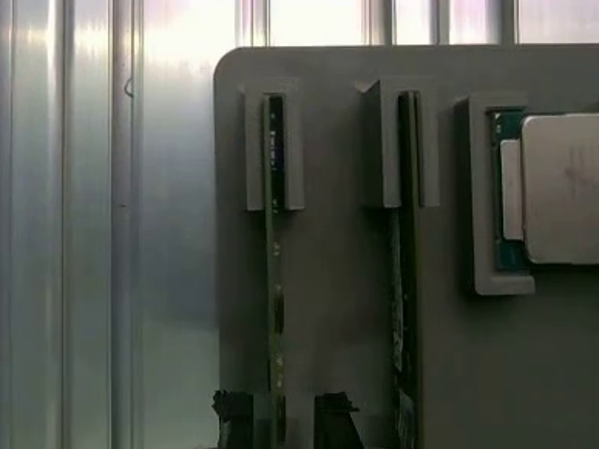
Q1. Not the pixel distance, the real one: how far is the surface at 548,259 from the surface at 57,318 in centimetres? No need to be exact.
A1. 15 cm

Q2. Find a slotted grey holder and give the pixel.
A2. 565,411

Q3. How far back from the lens is the ram at 272,256 in centimetres? No need to be exact.
A3. 16 cm

